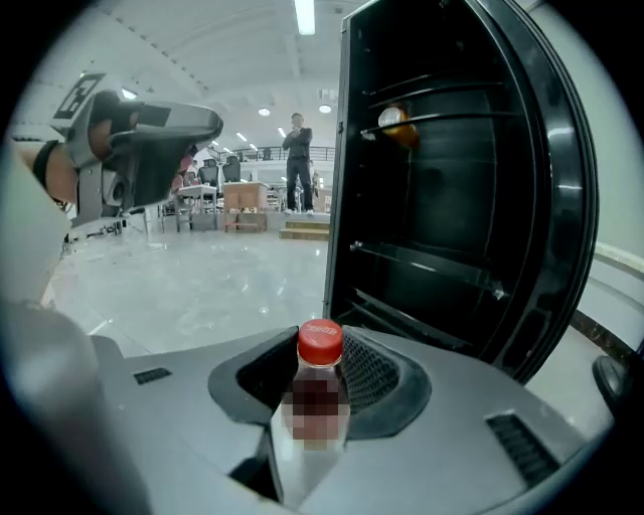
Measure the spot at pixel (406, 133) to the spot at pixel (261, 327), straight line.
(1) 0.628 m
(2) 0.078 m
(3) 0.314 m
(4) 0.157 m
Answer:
(1)
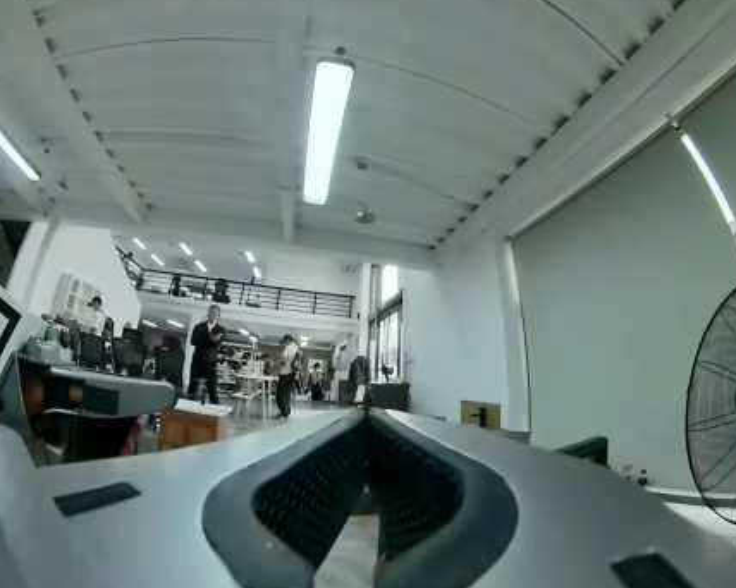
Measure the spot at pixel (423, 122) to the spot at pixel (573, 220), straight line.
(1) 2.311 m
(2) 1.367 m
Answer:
(2)
